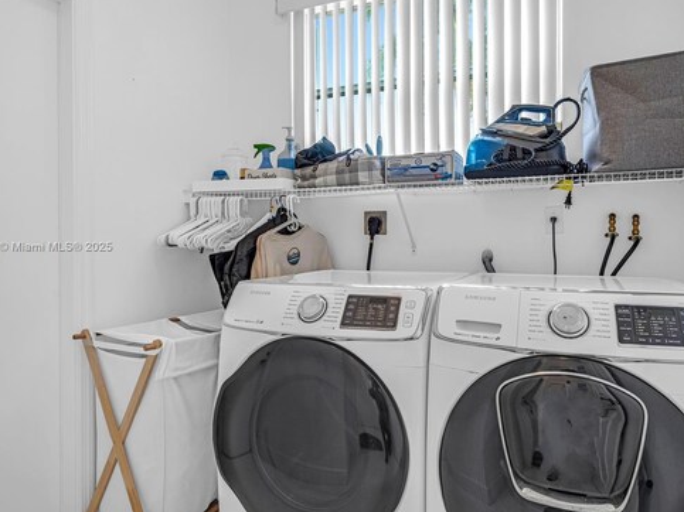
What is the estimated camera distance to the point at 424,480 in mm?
1182

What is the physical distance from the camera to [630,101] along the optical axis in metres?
1.29

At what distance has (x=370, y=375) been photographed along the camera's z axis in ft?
4.07

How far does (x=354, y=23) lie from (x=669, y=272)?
5.95 ft

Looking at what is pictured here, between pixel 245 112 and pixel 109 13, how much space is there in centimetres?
74

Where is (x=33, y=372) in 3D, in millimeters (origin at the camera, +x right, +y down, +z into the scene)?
(-1135, 432, 1775)

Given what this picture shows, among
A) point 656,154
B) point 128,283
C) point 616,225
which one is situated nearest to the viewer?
point 656,154

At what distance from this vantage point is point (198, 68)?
90.9 inches

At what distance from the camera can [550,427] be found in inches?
39.3

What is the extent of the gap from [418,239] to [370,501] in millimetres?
1119

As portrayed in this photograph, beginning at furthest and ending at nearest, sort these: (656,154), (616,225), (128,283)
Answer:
(128,283)
(616,225)
(656,154)

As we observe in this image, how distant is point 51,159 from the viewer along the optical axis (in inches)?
71.3

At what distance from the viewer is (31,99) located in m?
1.75

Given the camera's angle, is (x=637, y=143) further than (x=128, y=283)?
No

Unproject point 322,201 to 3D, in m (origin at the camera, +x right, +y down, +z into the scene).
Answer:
(-0.09, -0.27, 2.24)

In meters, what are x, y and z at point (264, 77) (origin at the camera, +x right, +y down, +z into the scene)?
(-0.41, -0.96, 2.41)

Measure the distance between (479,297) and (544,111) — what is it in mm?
863

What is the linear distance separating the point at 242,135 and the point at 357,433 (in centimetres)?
179

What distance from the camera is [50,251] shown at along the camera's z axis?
181 cm

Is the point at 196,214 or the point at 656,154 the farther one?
the point at 196,214

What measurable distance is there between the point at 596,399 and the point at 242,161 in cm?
189

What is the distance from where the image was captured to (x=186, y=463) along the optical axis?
1.74m
